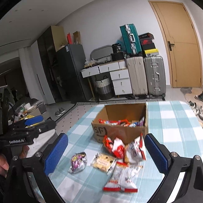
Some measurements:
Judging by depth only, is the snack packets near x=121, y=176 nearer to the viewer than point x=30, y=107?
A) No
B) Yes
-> B)
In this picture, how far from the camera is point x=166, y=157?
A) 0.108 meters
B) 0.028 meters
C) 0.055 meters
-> C)
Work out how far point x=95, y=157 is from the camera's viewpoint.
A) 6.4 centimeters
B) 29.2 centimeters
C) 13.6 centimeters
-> B)
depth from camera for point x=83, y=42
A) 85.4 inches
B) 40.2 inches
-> A)
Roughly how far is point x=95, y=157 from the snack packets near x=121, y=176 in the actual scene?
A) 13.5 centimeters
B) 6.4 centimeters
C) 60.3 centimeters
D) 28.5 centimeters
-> A)
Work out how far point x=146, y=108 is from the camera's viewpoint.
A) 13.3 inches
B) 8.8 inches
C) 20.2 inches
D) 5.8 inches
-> A)
